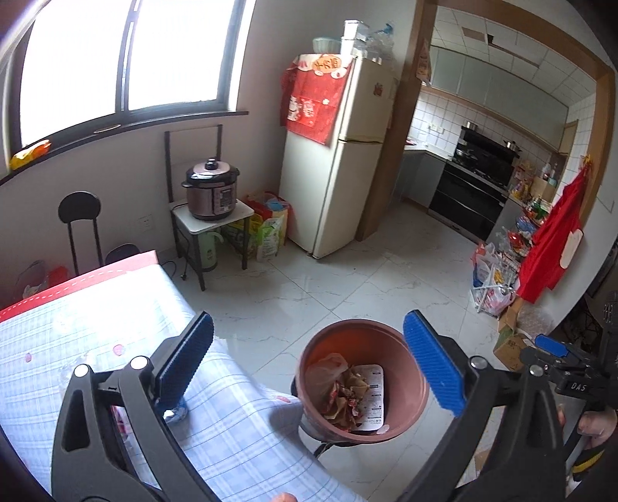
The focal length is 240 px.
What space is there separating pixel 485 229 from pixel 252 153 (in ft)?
9.039

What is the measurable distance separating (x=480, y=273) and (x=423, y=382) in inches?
76.58

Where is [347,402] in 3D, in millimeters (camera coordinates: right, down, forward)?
(77, 313, 404)

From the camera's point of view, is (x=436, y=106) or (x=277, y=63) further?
(x=436, y=106)

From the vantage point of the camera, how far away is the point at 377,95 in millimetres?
1153

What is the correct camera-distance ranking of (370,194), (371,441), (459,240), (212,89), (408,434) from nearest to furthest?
(371,441), (408,434), (212,89), (370,194), (459,240)

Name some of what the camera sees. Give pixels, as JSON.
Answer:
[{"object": "blown-out window", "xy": [116, 57]}]

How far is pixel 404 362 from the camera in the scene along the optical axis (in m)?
0.440

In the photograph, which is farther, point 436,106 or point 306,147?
point 436,106

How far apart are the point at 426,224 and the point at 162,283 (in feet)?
9.285

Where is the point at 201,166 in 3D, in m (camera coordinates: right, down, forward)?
(-0.541, -0.403, 1.053)

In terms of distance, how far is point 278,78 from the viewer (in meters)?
1.292

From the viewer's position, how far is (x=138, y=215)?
44.09 inches

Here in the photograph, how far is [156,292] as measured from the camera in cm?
38.9

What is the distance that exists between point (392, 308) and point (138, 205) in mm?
1691

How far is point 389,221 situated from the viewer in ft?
8.073

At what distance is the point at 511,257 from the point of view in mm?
1757

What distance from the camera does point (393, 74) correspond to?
1.158m
